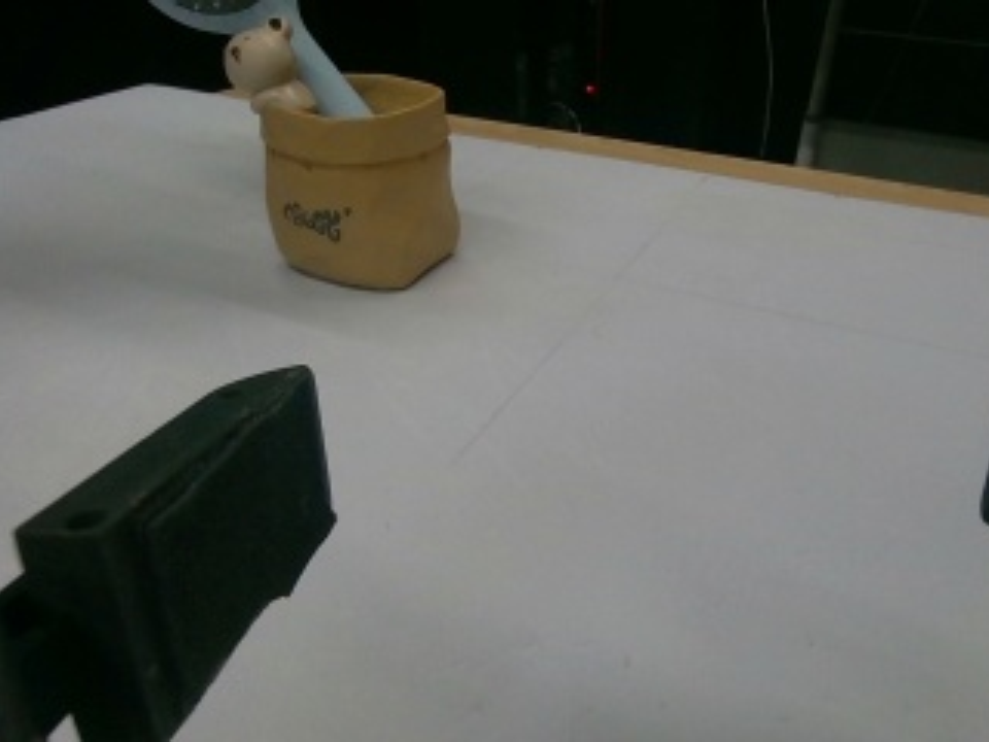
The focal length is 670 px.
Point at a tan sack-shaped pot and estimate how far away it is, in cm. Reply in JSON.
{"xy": [360, 193], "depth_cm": 27.2}
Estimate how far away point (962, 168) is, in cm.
149.9
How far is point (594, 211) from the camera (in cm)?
37.5
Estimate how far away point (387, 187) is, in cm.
27.4
